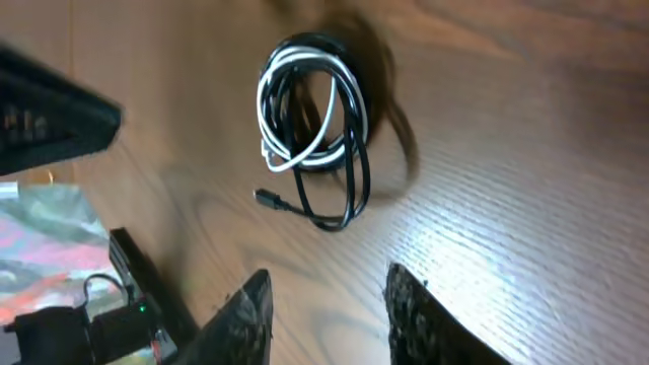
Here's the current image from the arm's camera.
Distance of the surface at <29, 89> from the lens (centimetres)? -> 13.8
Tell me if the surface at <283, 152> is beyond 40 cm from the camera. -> No.
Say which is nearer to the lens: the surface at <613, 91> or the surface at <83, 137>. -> surface at <613, 91>
